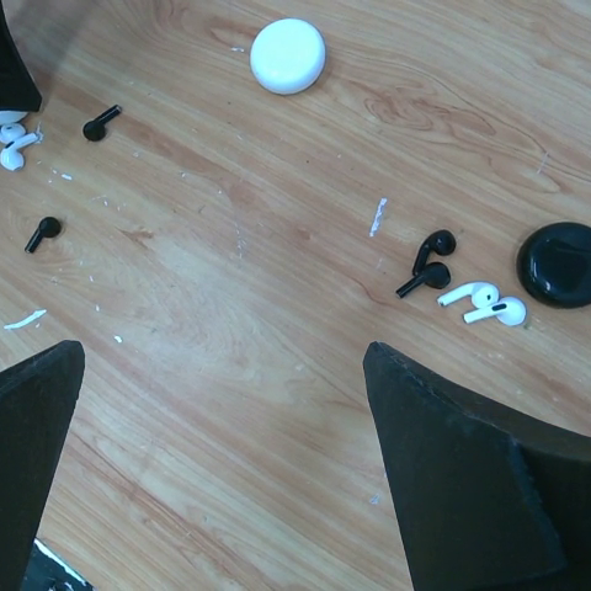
Do your fingertips sit right of the black earbud at (441,243)?
(A) Yes
(B) No
B
Is a 30 centimetres forward movement of the gripper going to undershoot the black earbud at (441,243) with the fingertips?
(A) Yes
(B) No
B
Relative to the white earbud at (510,310), where is the black earbud at (441,243) along the camera's left/right, up/down and forward/back axes?
(A) right by 3.4 centimetres, then up by 4.0 centimetres, then forward by 1.4 centimetres
(B) left by 3.4 centimetres, then up by 4.0 centimetres, then forward by 1.4 centimetres
(C) left by 3.4 centimetres, then down by 4.0 centimetres, then forward by 1.4 centimetres
(D) right by 3.4 centimetres, then down by 4.0 centimetres, then forward by 1.4 centimetres
B
